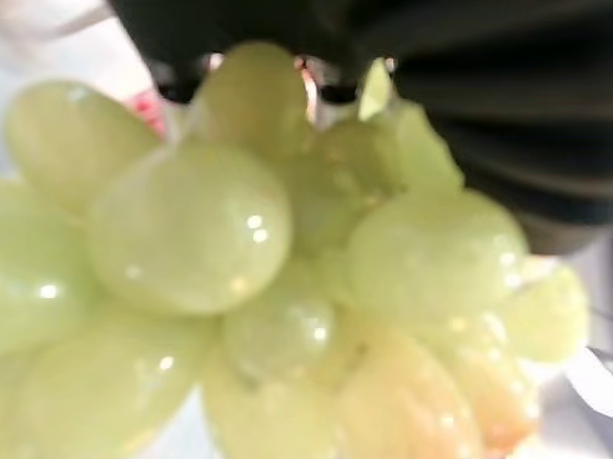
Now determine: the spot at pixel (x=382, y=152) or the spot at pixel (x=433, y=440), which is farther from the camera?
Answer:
spot at pixel (x=382, y=152)
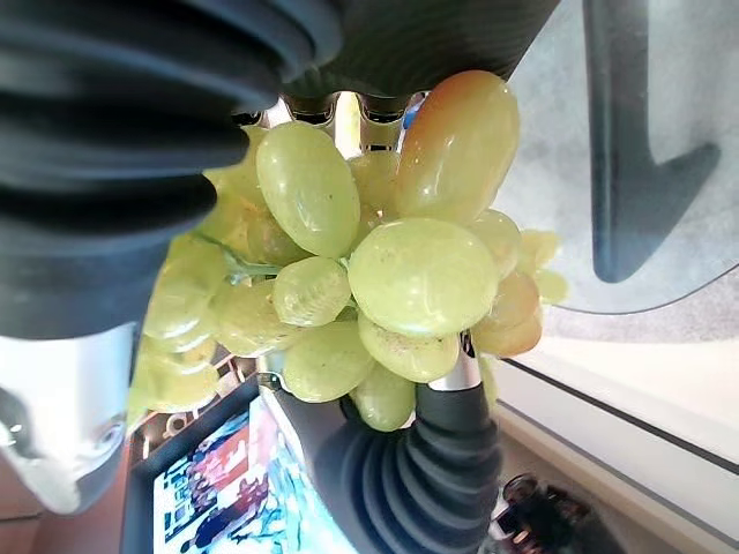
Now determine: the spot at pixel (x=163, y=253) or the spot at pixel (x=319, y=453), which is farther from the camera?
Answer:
spot at pixel (x=319, y=453)
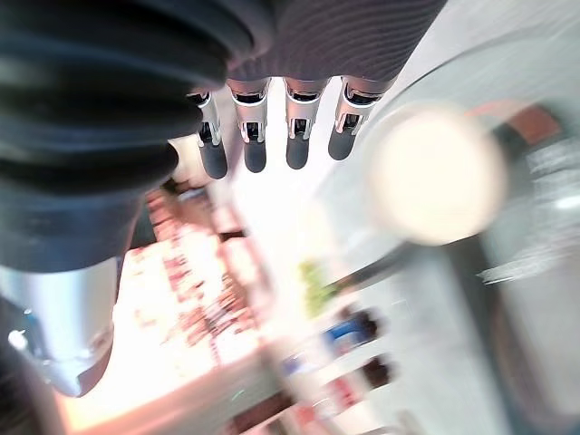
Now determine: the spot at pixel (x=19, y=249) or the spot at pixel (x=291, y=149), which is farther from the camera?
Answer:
spot at pixel (x=291, y=149)
